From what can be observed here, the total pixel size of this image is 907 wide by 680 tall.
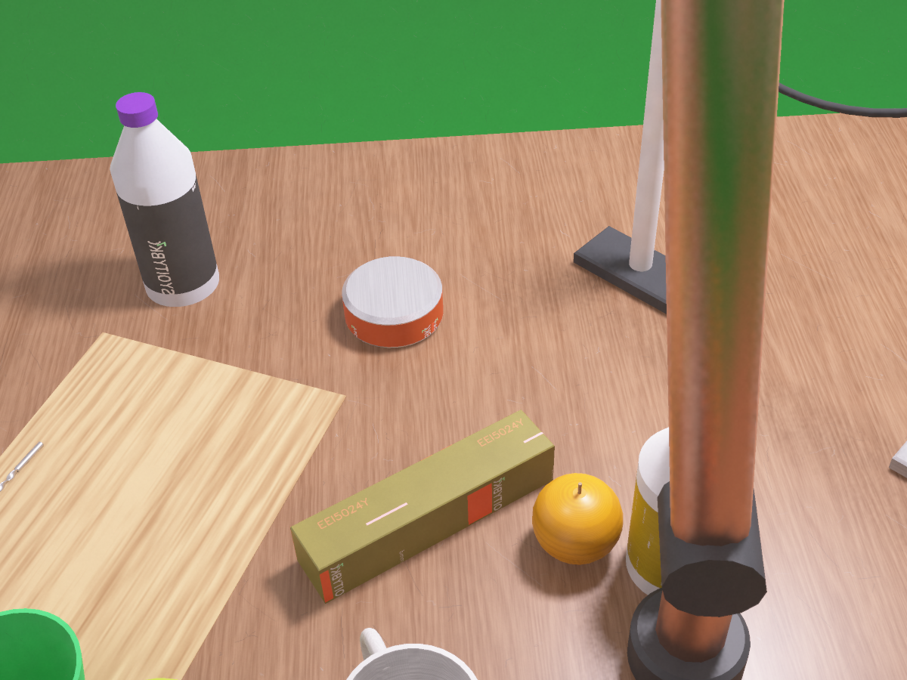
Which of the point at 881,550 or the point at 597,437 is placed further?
the point at 597,437

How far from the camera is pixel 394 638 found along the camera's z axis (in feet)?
2.531

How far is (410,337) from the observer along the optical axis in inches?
37.64

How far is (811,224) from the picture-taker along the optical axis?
3.490 ft

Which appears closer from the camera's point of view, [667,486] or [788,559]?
[667,486]

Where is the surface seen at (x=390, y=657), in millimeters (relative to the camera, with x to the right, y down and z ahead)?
(-36, 182, 658)

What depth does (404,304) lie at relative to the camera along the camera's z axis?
95.3 cm

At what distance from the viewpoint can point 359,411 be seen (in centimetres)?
91.7

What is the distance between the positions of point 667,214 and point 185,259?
1.909ft

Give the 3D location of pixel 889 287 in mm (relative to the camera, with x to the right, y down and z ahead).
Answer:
(380, -46, 1001)

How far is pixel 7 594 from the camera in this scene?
804mm

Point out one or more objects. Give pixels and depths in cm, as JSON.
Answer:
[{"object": "can", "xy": [392, 301], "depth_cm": 95.5}]

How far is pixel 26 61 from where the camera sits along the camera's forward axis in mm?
2629

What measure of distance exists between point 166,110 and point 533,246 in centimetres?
162.6

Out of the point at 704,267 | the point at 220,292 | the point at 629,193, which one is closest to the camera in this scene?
the point at 704,267

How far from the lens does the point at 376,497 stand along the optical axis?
804 millimetres

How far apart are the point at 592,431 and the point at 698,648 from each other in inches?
9.01

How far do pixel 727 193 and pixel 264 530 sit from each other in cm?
49.2
